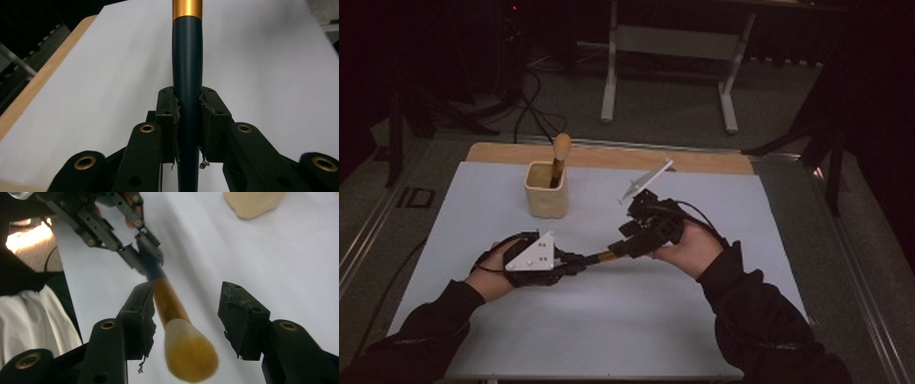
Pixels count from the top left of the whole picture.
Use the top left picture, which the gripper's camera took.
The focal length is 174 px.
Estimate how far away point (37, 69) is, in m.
1.742
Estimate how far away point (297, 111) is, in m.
0.192
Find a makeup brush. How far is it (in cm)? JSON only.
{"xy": [188, 60], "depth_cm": 9.0}
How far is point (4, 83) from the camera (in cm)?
169.4
